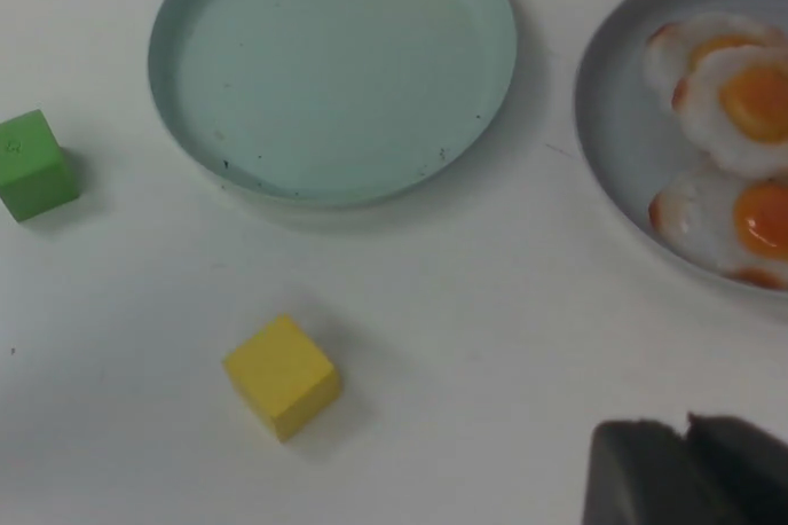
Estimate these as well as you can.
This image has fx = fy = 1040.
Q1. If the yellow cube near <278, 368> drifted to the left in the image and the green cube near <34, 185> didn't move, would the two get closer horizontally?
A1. yes

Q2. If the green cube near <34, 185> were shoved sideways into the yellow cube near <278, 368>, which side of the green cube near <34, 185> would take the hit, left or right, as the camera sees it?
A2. right

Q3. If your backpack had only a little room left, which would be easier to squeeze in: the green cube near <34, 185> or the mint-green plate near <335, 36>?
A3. the green cube

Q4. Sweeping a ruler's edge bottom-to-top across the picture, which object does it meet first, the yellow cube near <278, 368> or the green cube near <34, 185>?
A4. the yellow cube

